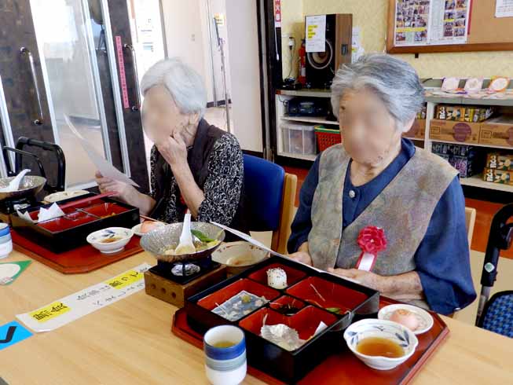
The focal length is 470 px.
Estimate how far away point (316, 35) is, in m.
4.198
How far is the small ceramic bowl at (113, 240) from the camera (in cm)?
125.3
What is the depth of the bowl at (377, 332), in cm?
76.7
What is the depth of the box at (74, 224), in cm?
142.0
